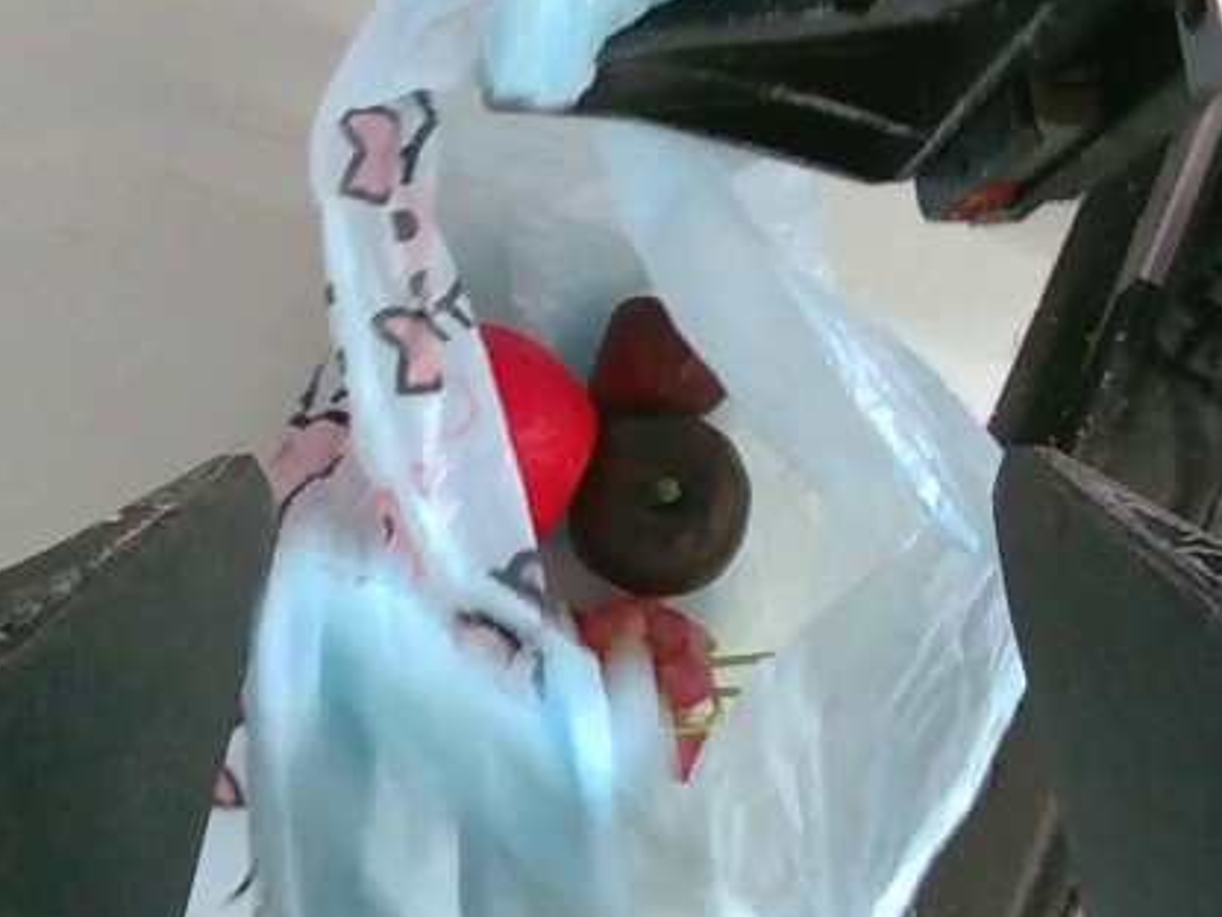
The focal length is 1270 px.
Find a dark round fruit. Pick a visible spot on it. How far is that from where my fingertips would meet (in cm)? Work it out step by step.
Where the fingertips would meet: pixel (629, 481), depth ≈ 14.9 cm
Dark round fruit: pixel (665, 495), depth ≈ 42.9 cm
Forward = object depth − fingertip depth = 42.9 − 14.9 = 28.0 cm
Right of the fingertips ≈ 0.9 cm
Down from the fingertips ≈ 4.1 cm
Total distance = √(forward² + right² + down²) = √(28.0² + 0.9² + 4.1²) = 28.3 cm
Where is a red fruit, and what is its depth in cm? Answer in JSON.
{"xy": [553, 421], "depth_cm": 41.5}
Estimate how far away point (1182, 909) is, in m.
0.097
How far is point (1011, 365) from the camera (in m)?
0.521
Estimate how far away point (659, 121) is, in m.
0.230
